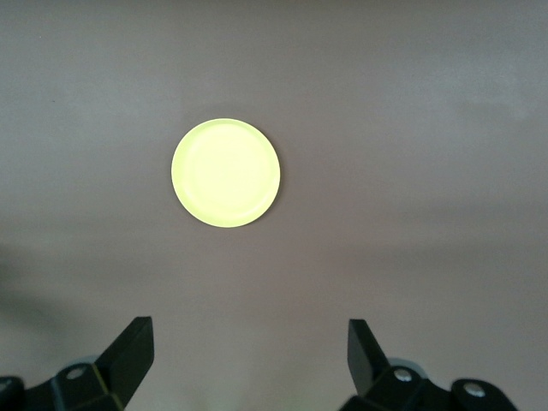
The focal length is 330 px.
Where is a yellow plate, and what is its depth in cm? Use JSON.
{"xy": [225, 166], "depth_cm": 57.4}
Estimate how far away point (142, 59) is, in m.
0.550
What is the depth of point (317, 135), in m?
0.565
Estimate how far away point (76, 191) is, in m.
0.595
